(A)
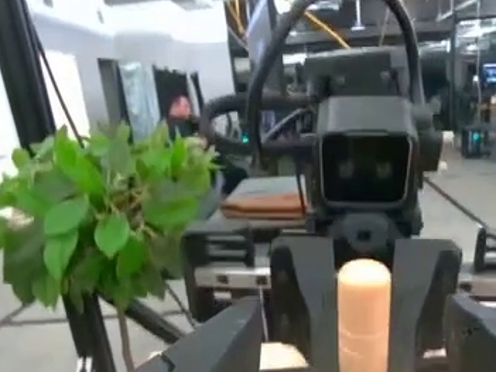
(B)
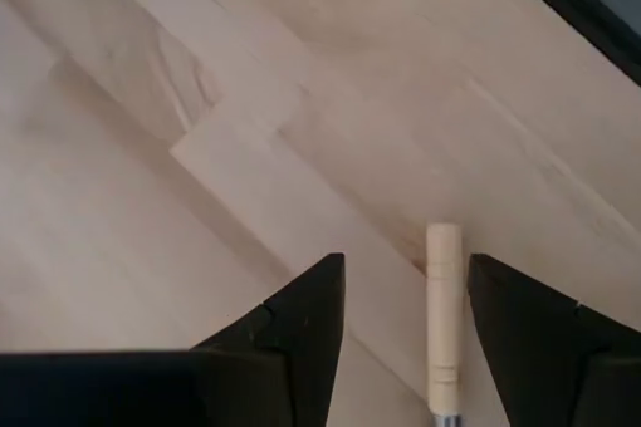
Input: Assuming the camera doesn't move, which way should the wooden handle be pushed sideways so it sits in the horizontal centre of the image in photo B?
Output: Left
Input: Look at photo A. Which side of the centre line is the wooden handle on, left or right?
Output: Right
